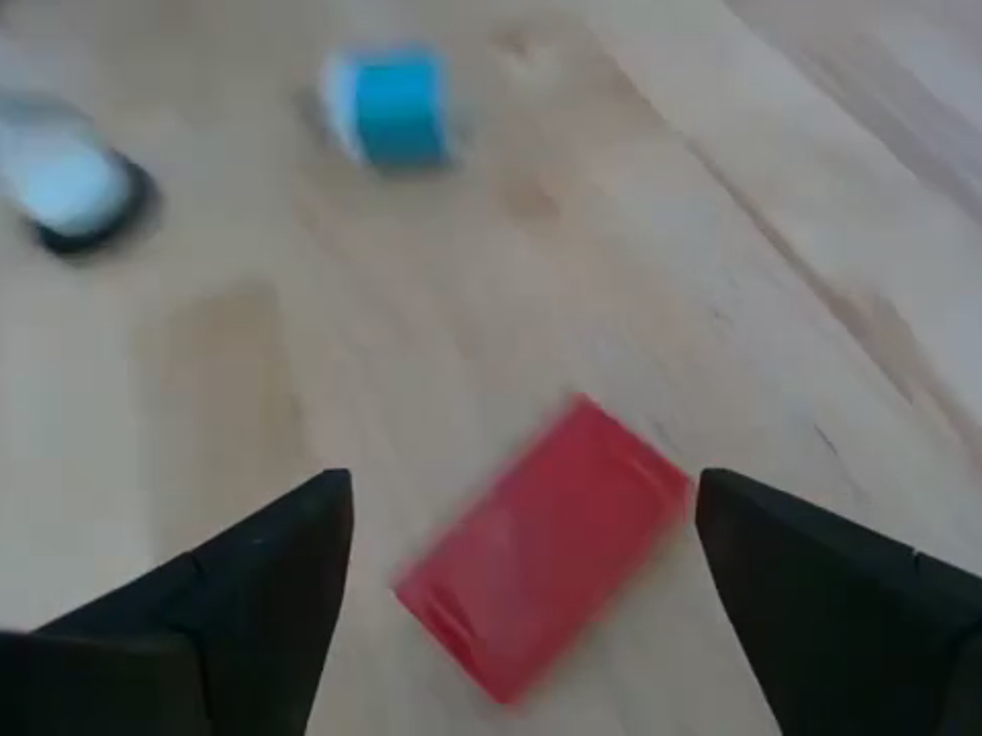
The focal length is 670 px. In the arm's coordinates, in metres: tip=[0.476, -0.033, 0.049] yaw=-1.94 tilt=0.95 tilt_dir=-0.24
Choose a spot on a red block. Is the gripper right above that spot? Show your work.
Red block: pixel (541, 542)
Going straight down, the gripper lands at: (539, 554)
Error right in the picture ≈ 0.000 m
Error up in the picture ≈ 0.002 m
Picture right, in the arm's axes = (cos(yaw), sin(yaw)) = (cos(-1.94), sin(-1.94)) = (-0.361, -0.933)
Picture up, in the arm's axes = (-sin(yaw), cos(yaw)) = (0.933, -0.361)
Move = error right · picture right + error up · picture up = 0.000 · (-0.361, -0.933) + 0.002 · (0.933, -0.361) = (0.002, -0.001) m
Goal = tip + move = (0.476, -0.033) + (0.002, -0.001) = (0.478, -0.034) m
Distance to move = √(0.002² + (-0.001)²) = 0.002 m
Lined up (within 0.02 m)? 0.002 < 0.02, so yes
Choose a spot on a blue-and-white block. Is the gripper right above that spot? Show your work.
Blue-and-white block: pixel (389, 107)
Going straight down, the gripper lands at: (539, 554)
Error right in the picture ≈ -0.034 m
Error up in the picture ≈ 0.136 m
Picture right, in the arm's axes = (cos(yaw), sin(yaw)) = (cos(-1.94), sin(-1.94)) = (-0.361, -0.933)
Picture up, in the arm's axes = (-sin(yaw), cos(yaw)) = (0.933, -0.361)
Move = error right · picture right + error up · picture up = -0.034 · (-0.361, -0.933) + 0.136 · (0.933, -0.361) = (0.139, -0.017) m
Goal = tip + move = (0.476, -0.033) + (0.139, -0.017) = (0.615, -0.050) m
Distance to move = √(0.139² + (-0.017)²) = 0.140 m
Lined up (within 0.02 m)? 0.140 ≥ 0.02, so no
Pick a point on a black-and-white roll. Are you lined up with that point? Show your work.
Black-and-white roll: pixel (70, 193)
Going straight down, the gripper lands at: (539, 554)
Error right in the picture ≈ -0.147 m
Error up in the picture ≈ 0.129 m
Picture right, in the arm's axes = (cos(yaw), sin(yaw)) = (cos(-1.94), sin(-1.94)) = (-0.361, -0.933)
Picture up, in the arm's axes = (-sin(yaw), cos(yaw)) = (0.933, -0.361)
Move = error right · picture right + error up · picture up = -0.147 · (-0.361, -0.933) + 0.129 · (0.933, -0.361) = (0.173, 0.091) m
Goal = tip + move = (0.476, -0.033) + (0.173, 0.091) = (0.649, 0.058) m
Distance to move = √(0.173² + 0.091²) = 0.195 m
Lined up (within 0.02 m)? 0.195 ≥ 0.02, so no
